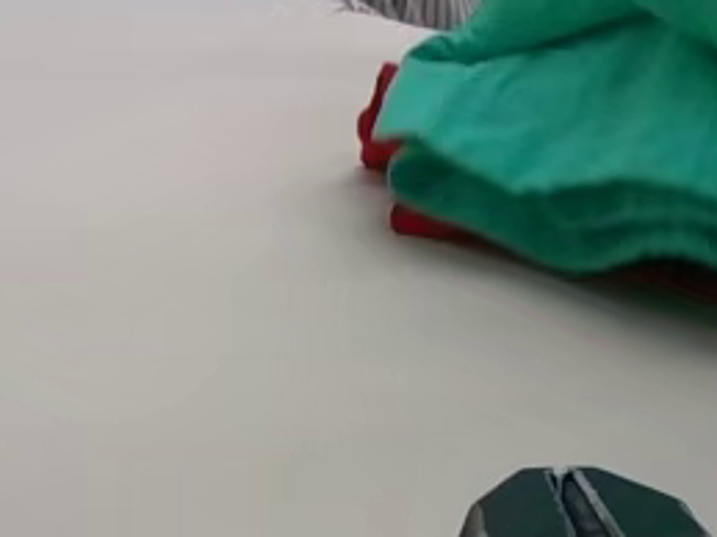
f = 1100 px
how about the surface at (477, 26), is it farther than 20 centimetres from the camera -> yes
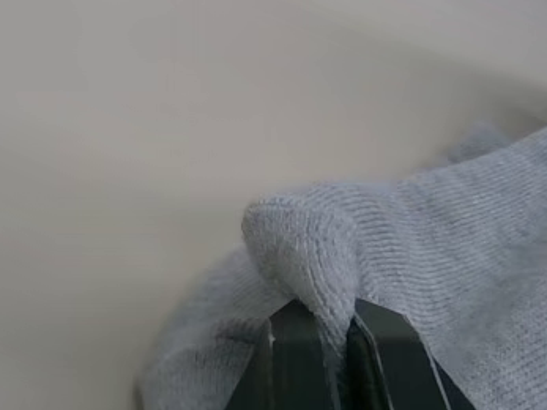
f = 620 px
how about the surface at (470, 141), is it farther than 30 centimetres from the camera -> no
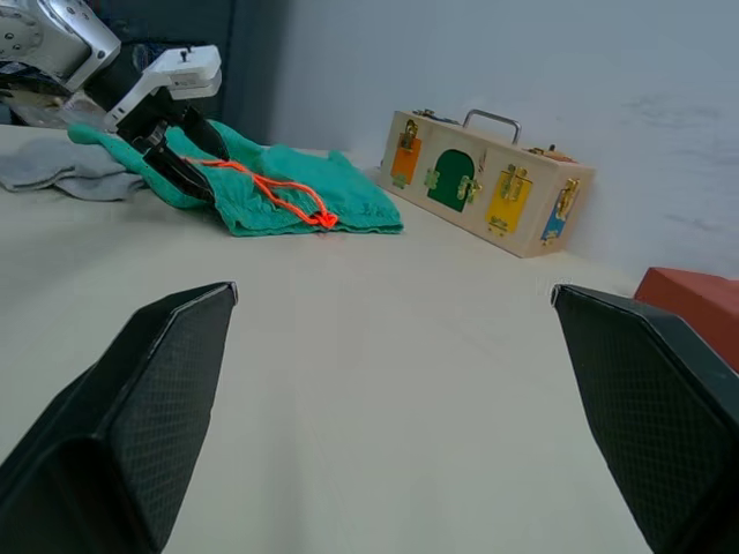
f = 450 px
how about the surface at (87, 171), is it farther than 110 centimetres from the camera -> no
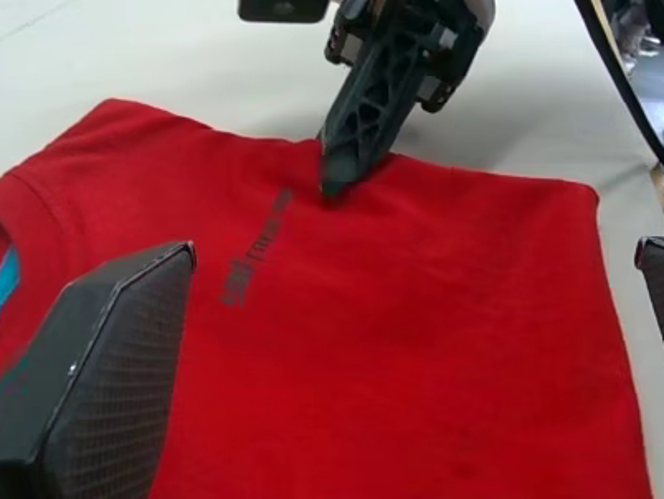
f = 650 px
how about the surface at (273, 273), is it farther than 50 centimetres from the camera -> no
